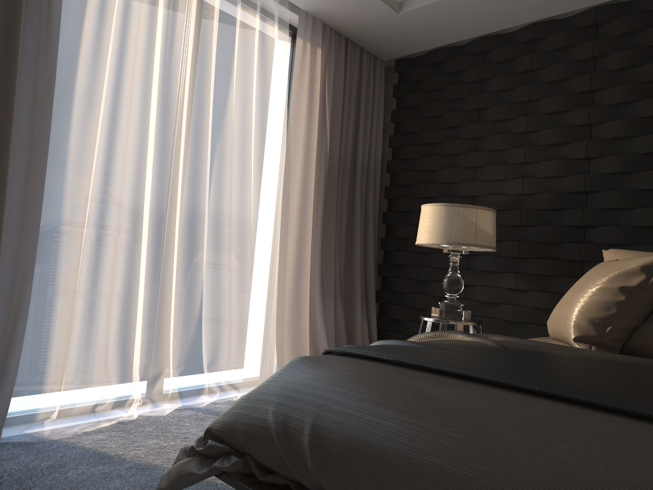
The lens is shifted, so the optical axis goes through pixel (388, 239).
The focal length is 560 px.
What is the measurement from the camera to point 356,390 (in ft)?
4.62

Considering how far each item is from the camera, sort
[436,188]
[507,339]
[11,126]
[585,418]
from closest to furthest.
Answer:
[585,418]
[507,339]
[11,126]
[436,188]

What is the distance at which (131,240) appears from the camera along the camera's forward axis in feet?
9.08

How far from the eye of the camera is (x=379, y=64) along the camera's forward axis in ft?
14.4

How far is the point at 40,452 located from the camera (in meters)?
2.26

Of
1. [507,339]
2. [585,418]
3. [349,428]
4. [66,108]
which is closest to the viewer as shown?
[585,418]

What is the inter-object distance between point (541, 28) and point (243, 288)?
8.07 feet

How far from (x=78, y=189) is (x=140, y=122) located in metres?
0.47

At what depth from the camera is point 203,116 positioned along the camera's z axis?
10.1 feet

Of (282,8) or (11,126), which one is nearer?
(11,126)

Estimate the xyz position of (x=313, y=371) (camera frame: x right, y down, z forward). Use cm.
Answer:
(-21, 37, 159)

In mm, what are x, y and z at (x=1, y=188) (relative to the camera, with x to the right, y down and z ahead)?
(-1493, -196, 2167)

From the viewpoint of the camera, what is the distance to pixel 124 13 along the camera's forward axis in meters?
2.73

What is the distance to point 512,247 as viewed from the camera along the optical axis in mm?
3521

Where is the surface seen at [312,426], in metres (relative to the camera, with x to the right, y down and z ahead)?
(-0.19, 0.46, 1.37)

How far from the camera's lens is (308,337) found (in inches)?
146

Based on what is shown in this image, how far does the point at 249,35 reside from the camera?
335cm

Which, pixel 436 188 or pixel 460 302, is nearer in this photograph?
pixel 460 302

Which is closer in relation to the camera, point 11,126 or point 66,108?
point 11,126

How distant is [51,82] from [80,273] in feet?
2.82

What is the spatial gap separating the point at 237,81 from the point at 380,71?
57.3 inches

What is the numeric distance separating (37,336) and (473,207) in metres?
2.16

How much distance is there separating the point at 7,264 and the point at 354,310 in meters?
2.23
